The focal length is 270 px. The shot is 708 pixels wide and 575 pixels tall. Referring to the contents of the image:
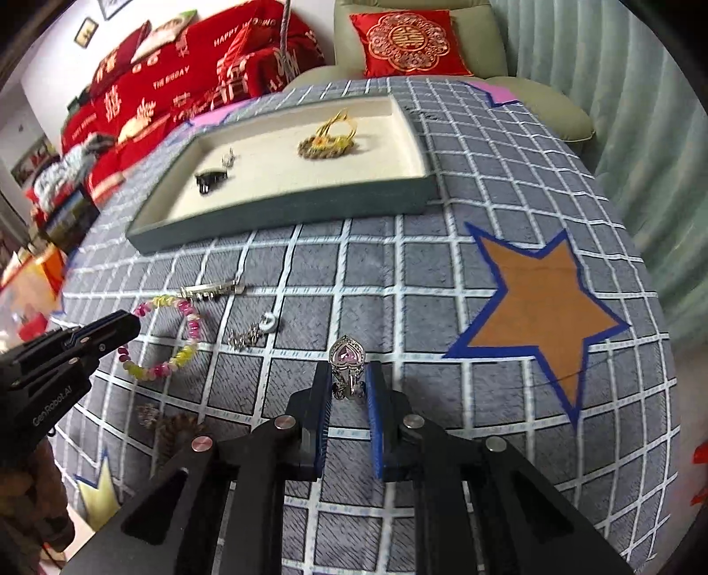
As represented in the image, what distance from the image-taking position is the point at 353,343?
0.439 ft

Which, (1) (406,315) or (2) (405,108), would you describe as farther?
(2) (405,108)

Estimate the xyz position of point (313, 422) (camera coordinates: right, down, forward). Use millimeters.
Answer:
(-10, 35, 75)

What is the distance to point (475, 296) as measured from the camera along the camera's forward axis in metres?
0.158

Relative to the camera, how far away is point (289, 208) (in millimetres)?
192

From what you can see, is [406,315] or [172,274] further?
[172,274]

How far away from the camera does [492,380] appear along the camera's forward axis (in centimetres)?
13.2

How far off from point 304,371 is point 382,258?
90 millimetres

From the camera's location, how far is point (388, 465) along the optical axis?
0.061 meters

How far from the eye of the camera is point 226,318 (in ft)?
0.580

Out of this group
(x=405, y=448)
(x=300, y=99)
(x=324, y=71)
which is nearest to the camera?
(x=405, y=448)

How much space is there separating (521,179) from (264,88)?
914 millimetres

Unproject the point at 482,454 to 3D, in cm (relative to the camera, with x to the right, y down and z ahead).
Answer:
(3.7, 4.2, 5.9)

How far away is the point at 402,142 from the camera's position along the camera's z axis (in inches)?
9.61

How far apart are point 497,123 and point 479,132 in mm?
65

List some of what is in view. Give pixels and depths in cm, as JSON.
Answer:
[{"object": "tray", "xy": [282, 216], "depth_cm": 20.0}, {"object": "pink heart stone", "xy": [346, 355], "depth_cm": 13.0}]

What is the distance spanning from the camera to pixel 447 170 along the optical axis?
0.223m

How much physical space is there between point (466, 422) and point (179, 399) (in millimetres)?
178
